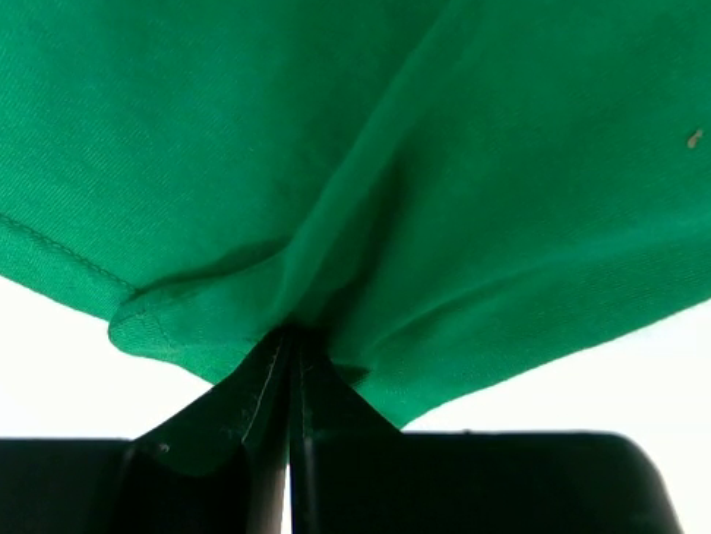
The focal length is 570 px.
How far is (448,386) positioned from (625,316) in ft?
0.146

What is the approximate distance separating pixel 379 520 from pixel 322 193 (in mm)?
91

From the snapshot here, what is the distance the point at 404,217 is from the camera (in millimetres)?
119

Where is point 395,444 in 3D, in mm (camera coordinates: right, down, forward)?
(2, 11, 35)

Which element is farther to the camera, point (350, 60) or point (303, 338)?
point (303, 338)

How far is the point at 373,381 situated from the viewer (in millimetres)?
151

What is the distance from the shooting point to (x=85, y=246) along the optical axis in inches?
5.22

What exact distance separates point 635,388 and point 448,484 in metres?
0.132

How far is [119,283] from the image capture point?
0.141 m

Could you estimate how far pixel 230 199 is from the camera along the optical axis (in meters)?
0.121

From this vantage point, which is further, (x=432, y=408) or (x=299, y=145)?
(x=432, y=408)

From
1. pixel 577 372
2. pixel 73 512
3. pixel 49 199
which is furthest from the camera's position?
pixel 577 372

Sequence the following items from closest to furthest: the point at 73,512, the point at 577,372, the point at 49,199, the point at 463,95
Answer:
1. the point at 73,512
2. the point at 463,95
3. the point at 49,199
4. the point at 577,372

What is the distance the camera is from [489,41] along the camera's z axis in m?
0.095

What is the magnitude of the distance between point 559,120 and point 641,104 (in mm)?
13

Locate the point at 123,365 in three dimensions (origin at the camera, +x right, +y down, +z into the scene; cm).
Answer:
(-7.0, 3.0, 16.8)

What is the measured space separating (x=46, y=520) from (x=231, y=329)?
4.45 inches

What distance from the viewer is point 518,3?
0.090 metres

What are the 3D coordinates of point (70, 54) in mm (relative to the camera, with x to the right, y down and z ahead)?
(-51, -38, 98)

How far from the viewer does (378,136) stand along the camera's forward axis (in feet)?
0.354

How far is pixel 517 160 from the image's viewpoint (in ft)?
0.354

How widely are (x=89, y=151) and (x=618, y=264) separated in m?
0.110
